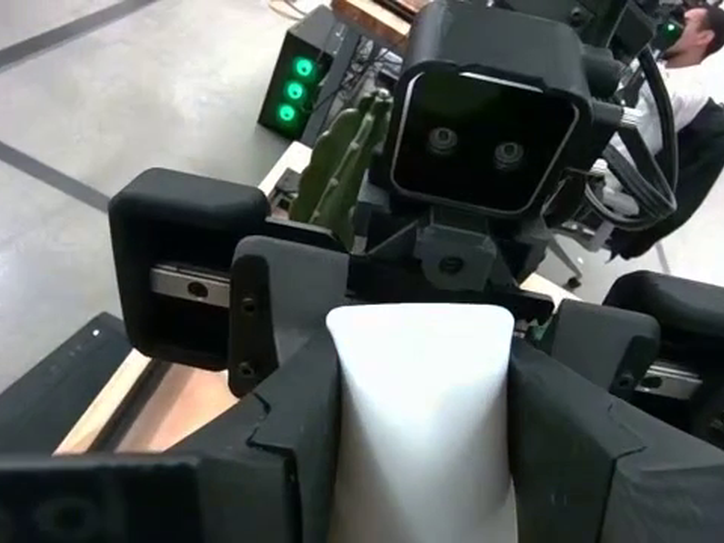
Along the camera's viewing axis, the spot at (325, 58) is 202.2 centimeters out.
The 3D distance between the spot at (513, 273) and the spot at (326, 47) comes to 211.1 centimeters.
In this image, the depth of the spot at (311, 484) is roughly 7.8 centimeters.
